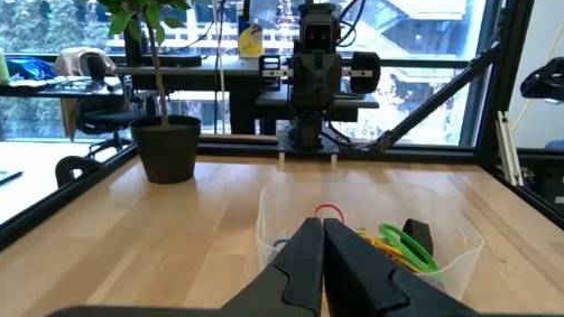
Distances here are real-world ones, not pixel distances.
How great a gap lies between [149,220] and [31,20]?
11.175 feet

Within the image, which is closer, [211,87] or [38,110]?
[211,87]

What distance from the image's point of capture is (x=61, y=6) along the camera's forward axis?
3.004m

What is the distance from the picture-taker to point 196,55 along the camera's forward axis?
1256 millimetres

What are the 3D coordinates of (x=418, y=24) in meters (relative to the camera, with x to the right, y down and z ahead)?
(1.006, -0.989, 2.710)

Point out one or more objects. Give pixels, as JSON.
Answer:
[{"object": "bin", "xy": [455, 251]}]

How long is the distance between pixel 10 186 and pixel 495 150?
3.313 metres

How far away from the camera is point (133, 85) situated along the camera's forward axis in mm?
1148

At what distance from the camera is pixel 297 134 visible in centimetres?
74.7

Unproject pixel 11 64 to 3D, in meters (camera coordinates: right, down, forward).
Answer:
(-1.734, -0.603, 2.316)

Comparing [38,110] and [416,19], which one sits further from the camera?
[38,110]

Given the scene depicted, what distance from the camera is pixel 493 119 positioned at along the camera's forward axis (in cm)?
70.2

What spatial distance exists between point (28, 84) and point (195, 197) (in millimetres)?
2104

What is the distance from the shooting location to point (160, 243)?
0.437 metres

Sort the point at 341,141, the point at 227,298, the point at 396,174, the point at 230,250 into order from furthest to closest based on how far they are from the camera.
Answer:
1. the point at 341,141
2. the point at 396,174
3. the point at 230,250
4. the point at 227,298

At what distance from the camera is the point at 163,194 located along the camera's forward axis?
57.4 centimetres

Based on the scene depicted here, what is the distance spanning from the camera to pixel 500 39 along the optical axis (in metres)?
0.669

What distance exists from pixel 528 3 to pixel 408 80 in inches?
86.48
